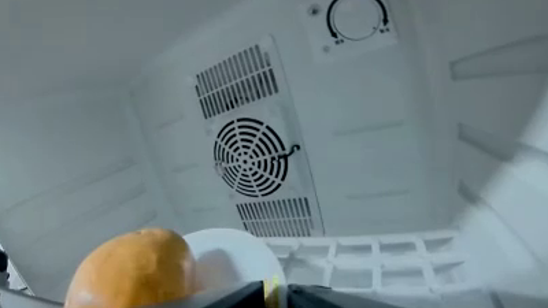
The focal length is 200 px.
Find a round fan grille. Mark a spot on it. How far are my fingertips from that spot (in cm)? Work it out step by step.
Where the fingertips would meet: pixel (260, 276), depth ≈ 10.7 cm
Round fan grille: pixel (250, 149), depth ≈ 18.5 cm
Ahead = object depth - fingertip depth = 18.5 - 10.7 = 7.8 cm
Right of the fingertips ≈ -1.4 cm
Down from the fingertips ≈ -8.0 cm
Distance = √(ahead² + right² + down²) = √(7.8² + (-1.4)² + (-8.0)²) = 11.3 cm
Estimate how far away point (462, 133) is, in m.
0.10
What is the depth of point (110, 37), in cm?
12.2
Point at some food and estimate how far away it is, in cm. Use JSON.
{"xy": [150, 266], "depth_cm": 10.6}
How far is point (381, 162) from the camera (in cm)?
15.7
